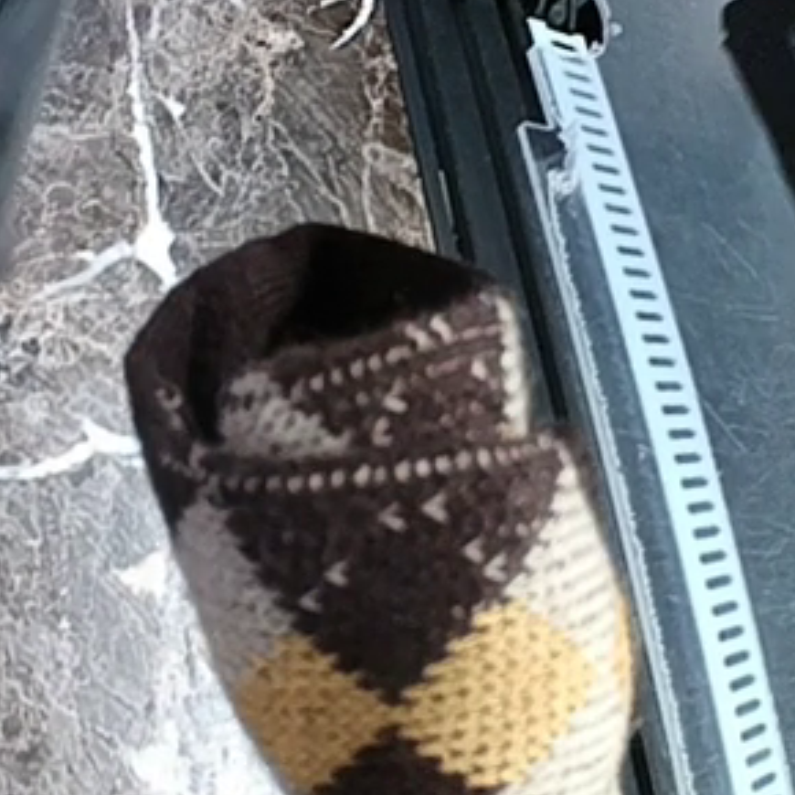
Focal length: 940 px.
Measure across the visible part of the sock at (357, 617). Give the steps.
Actual span ≈ 3.2 cm
Opposite edges: (214, 667), (600, 535)
Span in pixels = √((600 − 214)² + (667 − 535)²) = 408 px
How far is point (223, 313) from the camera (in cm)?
8.6
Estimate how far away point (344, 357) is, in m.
0.07
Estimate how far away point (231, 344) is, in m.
0.08
